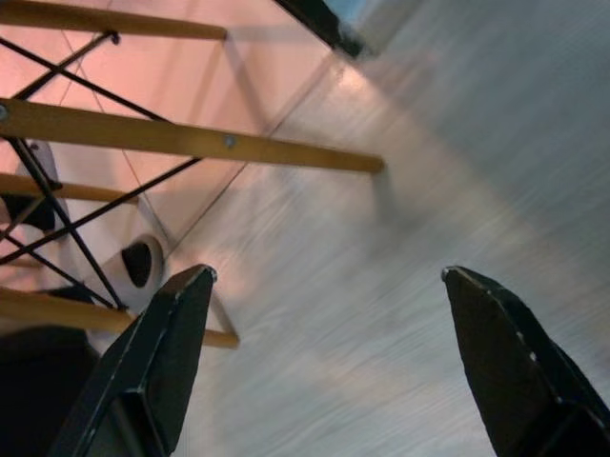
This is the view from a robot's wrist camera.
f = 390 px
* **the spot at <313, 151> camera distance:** 17 in
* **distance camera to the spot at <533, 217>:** 16 in
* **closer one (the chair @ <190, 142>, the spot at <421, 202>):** the chair @ <190, 142>
